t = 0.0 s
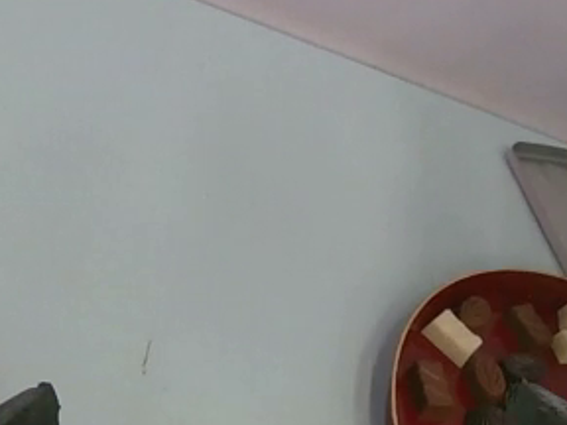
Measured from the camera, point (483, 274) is 54.3 cm away.
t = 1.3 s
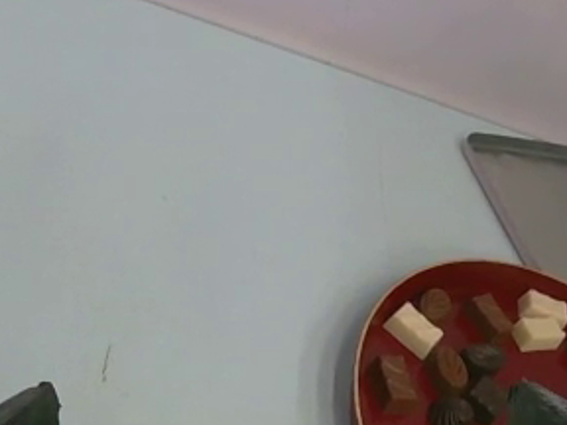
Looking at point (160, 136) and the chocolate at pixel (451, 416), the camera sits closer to the chocolate at pixel (451, 416).
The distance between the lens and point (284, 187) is 58.9 cm.
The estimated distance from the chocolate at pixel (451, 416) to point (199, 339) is 16.2 cm.
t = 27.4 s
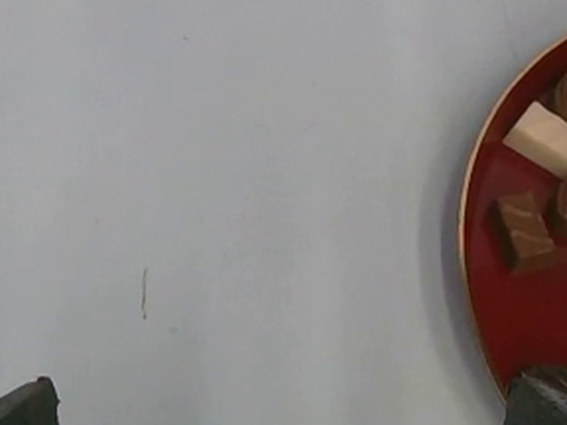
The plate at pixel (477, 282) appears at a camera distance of 34.8 cm.
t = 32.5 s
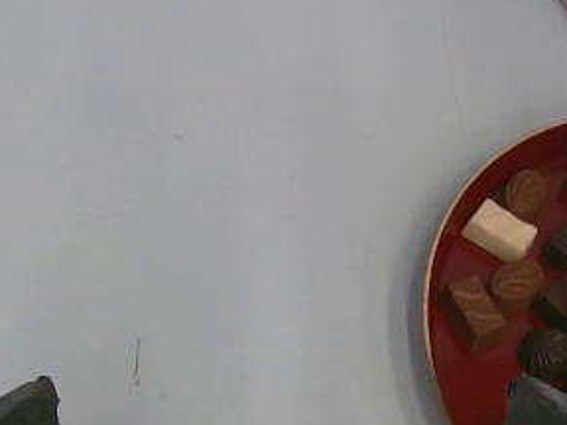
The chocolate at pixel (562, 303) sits 39.1 cm from the camera.
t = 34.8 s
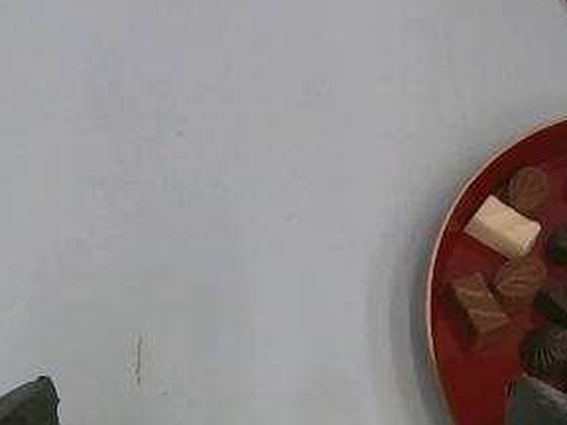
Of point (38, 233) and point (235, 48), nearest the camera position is point (38, 233).
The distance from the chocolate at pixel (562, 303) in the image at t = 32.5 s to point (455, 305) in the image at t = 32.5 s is 5.5 cm.
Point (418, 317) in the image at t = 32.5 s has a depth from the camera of 40.2 cm.
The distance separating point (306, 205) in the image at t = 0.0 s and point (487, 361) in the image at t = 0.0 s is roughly 17.1 cm.
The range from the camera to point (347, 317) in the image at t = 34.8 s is 39.8 cm.
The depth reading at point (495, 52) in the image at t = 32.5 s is 52.1 cm.
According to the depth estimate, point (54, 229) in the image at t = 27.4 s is 36.8 cm from the camera.
